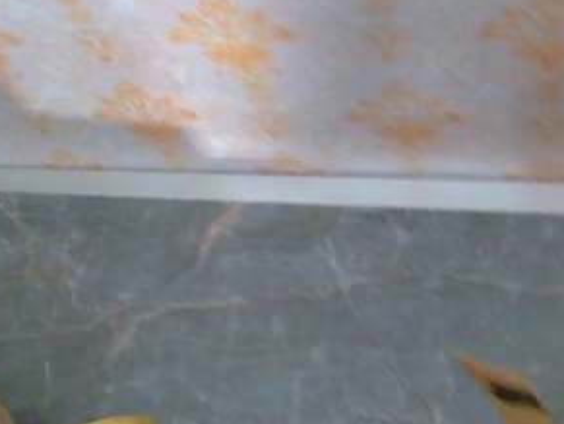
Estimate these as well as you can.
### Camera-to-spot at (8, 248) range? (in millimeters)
448 mm

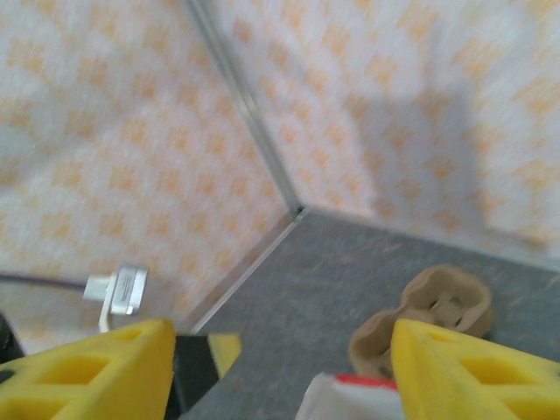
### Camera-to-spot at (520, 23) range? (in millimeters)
399 mm

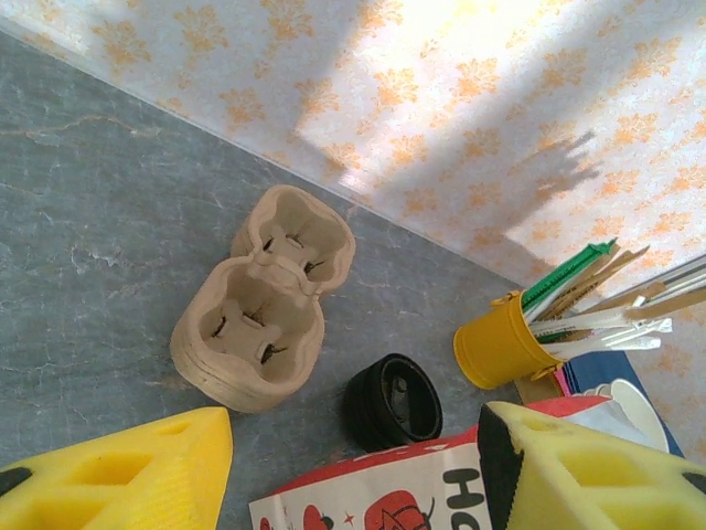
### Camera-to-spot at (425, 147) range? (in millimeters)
580 mm

